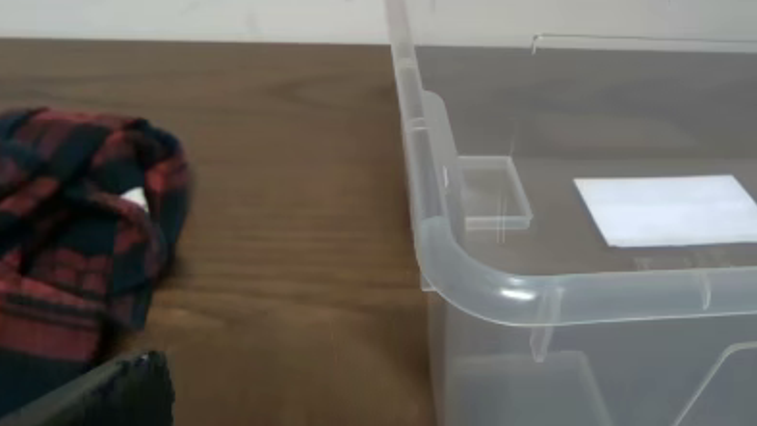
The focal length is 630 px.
How much further along its pointing direction must the tool tip go to reach the level of the red-and-dark plaid flannel garment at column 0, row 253? [cm] A rough figure will do.
16 centimetres
Could you tell me how far to the left or right the red-and-dark plaid flannel garment is from the fingers? [cm] A rough figure will do.
20 centimetres left
